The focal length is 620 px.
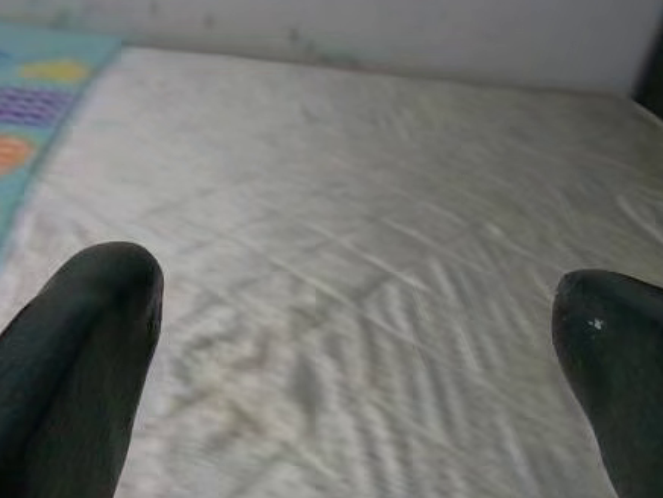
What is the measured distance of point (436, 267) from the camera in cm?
78.0

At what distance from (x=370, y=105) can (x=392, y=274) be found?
56.5 centimetres

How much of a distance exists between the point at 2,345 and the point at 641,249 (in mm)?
972

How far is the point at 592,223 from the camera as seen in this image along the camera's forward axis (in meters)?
0.95

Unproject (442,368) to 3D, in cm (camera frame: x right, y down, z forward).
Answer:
(11.3, 12.2, 62.8)

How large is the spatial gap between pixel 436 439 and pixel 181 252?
0.36 meters

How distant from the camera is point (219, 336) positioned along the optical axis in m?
0.62

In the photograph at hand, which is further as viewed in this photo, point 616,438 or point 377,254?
point 377,254

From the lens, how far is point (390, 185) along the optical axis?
942 mm

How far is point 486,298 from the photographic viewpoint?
0.74 m

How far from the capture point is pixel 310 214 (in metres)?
0.84

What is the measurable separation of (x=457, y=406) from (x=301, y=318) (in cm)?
18.6

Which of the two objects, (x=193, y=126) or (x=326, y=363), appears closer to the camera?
(x=326, y=363)

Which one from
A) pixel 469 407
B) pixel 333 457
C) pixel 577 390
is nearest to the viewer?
pixel 577 390

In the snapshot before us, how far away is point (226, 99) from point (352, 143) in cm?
25.9

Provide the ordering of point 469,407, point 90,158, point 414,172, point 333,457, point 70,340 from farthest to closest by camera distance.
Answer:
point 414,172, point 90,158, point 469,407, point 333,457, point 70,340

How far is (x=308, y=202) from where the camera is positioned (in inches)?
34.08

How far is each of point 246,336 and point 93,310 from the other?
1.830 ft

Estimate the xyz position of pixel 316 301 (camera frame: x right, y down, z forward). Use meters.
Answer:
(-0.017, 0.059, 0.687)

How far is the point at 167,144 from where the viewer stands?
3.100 feet

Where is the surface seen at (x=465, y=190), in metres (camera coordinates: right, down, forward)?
(0.210, -0.092, 0.972)

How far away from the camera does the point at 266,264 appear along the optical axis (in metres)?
0.73
